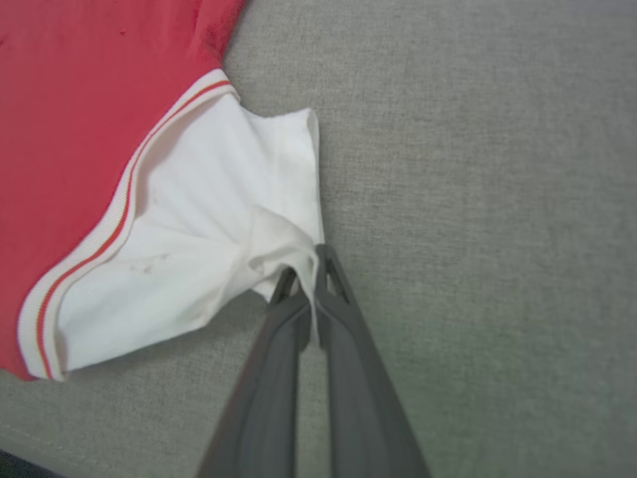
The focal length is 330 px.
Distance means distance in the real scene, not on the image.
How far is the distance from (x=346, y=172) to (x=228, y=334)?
0.084 meters

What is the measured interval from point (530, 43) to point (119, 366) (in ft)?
0.798

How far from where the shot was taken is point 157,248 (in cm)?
13.2

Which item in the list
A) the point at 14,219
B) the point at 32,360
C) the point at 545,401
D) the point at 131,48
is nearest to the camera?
the point at 545,401

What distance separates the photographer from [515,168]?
13.5 cm

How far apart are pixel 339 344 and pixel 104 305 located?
107 millimetres

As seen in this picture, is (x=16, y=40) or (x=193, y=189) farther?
(x=16, y=40)

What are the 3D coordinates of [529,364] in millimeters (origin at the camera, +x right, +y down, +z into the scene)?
(72, 43, 112)

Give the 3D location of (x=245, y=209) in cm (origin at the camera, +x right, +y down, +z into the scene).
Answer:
(-3.0, -1.2, 13.0)

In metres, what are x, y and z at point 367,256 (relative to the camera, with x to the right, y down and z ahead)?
(0.020, 0.007, 0.131)

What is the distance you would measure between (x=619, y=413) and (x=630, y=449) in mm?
11

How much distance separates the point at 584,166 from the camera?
0.132m

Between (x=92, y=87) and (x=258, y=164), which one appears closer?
(x=258, y=164)

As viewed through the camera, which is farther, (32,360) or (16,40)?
(16,40)

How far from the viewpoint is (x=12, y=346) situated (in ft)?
0.434

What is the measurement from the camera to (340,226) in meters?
0.136

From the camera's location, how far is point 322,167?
14.5cm

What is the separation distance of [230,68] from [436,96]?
0.109 meters

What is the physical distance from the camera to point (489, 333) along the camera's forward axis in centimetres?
11.7

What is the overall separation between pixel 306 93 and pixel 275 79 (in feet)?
0.067

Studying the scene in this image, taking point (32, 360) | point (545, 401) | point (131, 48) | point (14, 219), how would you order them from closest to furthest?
1. point (545, 401)
2. point (32, 360)
3. point (14, 219)
4. point (131, 48)

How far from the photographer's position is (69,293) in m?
0.129

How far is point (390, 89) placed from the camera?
0.156 metres
